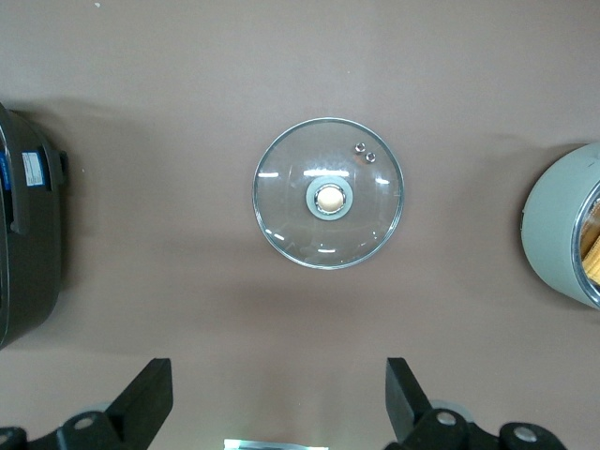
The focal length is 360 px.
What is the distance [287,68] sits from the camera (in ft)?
1.778

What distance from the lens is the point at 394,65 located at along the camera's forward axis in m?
0.540

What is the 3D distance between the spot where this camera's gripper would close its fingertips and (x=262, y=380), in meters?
0.523

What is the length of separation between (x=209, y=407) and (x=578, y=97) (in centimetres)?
79.4

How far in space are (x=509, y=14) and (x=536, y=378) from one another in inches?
23.61

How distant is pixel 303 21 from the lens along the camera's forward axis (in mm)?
529

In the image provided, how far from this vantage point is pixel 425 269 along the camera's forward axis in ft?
1.974

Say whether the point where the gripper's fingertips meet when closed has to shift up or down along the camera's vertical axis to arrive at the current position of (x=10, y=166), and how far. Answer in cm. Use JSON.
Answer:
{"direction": "up", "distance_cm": 13.8}

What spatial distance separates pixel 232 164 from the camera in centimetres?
57.0

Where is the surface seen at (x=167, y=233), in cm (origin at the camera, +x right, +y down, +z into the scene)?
(-22.1, 0.8, 59.2)

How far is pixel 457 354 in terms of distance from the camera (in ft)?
2.068

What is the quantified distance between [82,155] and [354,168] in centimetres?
42.9

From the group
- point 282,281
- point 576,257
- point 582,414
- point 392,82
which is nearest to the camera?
point 576,257

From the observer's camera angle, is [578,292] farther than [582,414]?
No

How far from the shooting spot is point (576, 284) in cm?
47.8

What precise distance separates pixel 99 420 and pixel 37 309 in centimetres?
52.9

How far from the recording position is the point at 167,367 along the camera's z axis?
149 millimetres

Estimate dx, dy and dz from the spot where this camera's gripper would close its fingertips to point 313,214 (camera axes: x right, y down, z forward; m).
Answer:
(0.027, -0.086, 0.420)

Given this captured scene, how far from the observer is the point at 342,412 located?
65.3 cm

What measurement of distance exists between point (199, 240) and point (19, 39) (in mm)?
395

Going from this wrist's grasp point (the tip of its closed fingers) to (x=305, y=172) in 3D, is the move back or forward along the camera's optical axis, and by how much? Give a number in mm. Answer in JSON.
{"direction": "forward", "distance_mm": 407}

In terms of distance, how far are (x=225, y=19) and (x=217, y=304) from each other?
445mm

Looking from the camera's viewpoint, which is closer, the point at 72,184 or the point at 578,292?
the point at 578,292

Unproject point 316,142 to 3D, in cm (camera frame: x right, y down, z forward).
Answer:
(2.1, -13.5, 56.3)

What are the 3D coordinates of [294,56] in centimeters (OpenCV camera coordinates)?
(-1.2, -25.7, 53.9)

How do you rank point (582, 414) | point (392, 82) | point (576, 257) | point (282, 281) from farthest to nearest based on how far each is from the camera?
point (582, 414), point (282, 281), point (392, 82), point (576, 257)

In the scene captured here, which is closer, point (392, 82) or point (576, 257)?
point (576, 257)
